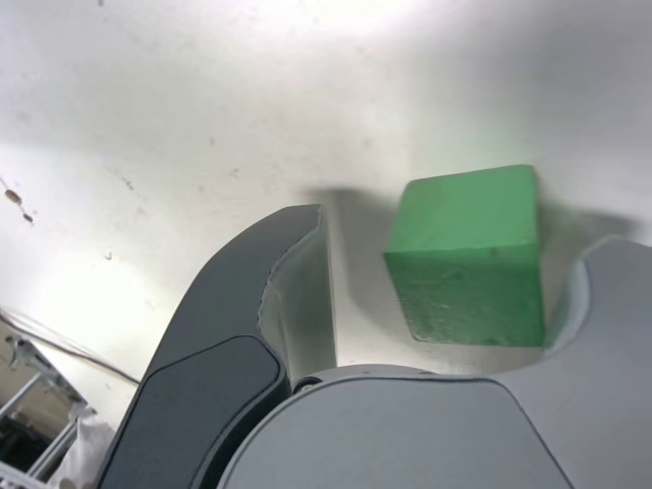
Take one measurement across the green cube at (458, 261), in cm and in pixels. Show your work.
Actual size ≈ 3.8 cm
Endpoints: (387, 266), (539, 257)
Apparent size = √((539 − 387)² + (266 − 257)²) = 152 px
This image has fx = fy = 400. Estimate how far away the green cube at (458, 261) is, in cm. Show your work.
Distance = focal length × actual size / apparent size = 400 × 3.8 / 152 = 10.0 cm
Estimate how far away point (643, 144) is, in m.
0.107
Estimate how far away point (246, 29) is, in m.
0.125
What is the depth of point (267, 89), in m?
0.136
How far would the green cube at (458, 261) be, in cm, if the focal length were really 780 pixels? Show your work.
Distance = focal length × actual size / apparent size = 780 × 3.8 / 152 = 19.5 cm
